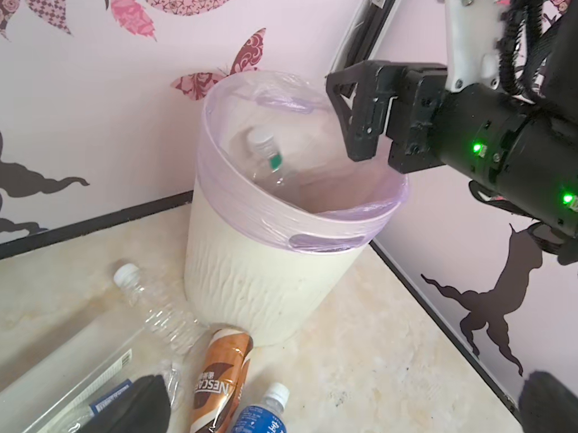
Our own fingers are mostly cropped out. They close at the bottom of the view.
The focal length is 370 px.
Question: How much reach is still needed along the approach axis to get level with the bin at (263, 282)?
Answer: Something like 28.4 centimeters.

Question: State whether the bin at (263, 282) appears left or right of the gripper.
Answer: Left, as far as I can tell.

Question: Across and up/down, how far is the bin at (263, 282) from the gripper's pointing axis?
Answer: The gripper should go 8.7 centimeters left and 20.6 centimeters down.

